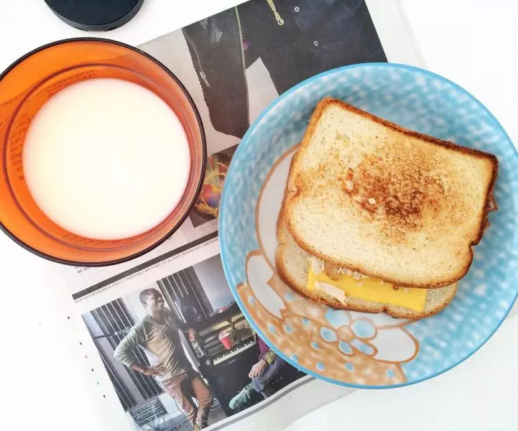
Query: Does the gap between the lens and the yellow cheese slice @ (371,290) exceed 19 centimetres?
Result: Yes
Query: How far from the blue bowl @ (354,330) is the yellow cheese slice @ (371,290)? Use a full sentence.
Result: Measured in 3D, the distance from the yellow cheese slice @ (371,290) to the blue bowl @ (354,330) is 2.9 centimetres.
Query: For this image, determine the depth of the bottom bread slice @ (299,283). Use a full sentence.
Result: Seen from the camera, the bottom bread slice @ (299,283) lies at a depth of 37.8 centimetres.
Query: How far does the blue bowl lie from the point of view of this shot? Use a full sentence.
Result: From the lens, the blue bowl is about 38.3 centimetres away.
